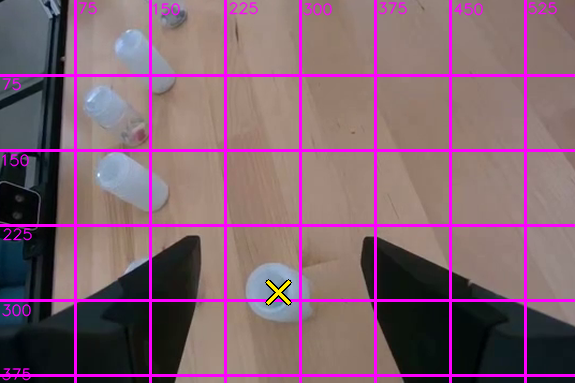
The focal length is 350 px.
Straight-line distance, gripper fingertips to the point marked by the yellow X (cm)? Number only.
10.0
